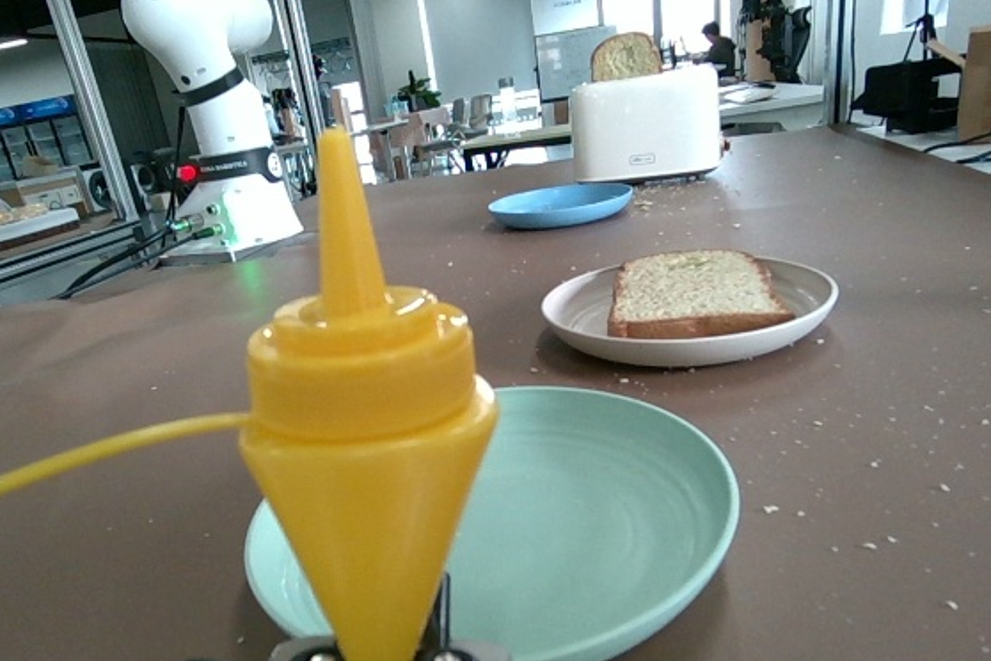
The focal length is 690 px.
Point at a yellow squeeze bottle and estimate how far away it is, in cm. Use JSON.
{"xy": [370, 427], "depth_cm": 10.4}
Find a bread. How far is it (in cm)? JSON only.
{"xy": [673, 294], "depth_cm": 48.3}
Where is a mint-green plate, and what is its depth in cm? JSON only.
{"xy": [602, 507], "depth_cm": 29.9}
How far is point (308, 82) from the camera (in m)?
1.713
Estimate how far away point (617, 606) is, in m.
0.236
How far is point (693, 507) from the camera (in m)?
0.274
